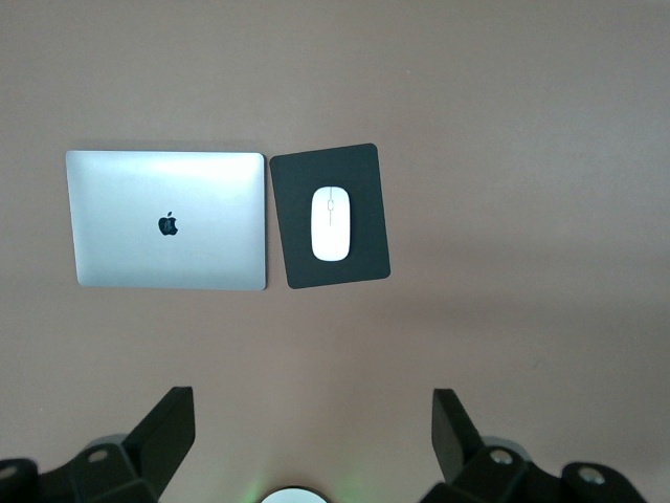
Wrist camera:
**With col = int(2 * x / width), which index would the laptop get, column 0 or column 1? Format: JSON**
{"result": "column 0"}

**If the ratio of the length of the white mouse to the length of the laptop were reported as less than 1, would that be an error? Format: JSON**
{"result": "no"}

**From one position equally far from both, which of the laptop or the white mouse would still fit entirely in the frame at a tighter zoom? Format: JSON**
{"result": "the white mouse"}

**Which image direction, right or left, takes a centred tool away from the laptop? Format: JSON**
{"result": "right"}

